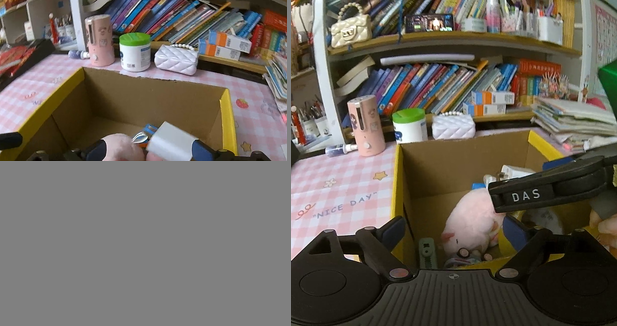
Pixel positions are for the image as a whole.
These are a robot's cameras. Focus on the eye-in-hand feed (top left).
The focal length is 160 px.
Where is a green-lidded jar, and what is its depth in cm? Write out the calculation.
Position in the image: (135, 52)
Edges: (120, 52), (150, 52)
Span in the image = 150 − 120 = 30 px
Real span ≈ 8.7 cm
Depth = focal length × real span ÷ span in the image = 160 × 8.7 ÷ 30 = 46.4 cm
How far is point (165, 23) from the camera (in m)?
0.51
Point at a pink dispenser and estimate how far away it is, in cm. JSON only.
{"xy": [99, 41], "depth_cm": 44.8}
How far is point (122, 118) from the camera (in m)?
0.30
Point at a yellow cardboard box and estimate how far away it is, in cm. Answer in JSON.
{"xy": [226, 112], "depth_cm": 18.0}
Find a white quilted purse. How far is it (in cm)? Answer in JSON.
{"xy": [176, 58], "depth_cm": 42.7}
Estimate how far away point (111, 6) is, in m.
0.52
